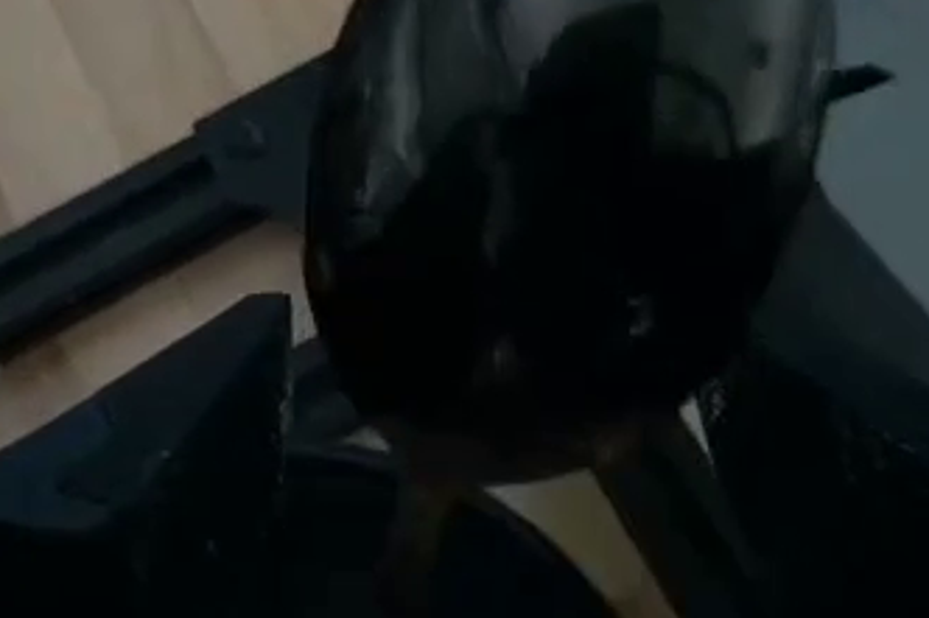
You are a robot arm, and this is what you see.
Q1. How far apart are the jaw tips and the dark spoon at x=572, y=88? Answer in inches.
A1. 1.7

Q2. What is the full left/right, up/down, forward/back move of the jaws toward the bowl at x=586, y=32? Answer in inches.
A2. right: 0.1, then up: 1.6, then back: 0.9

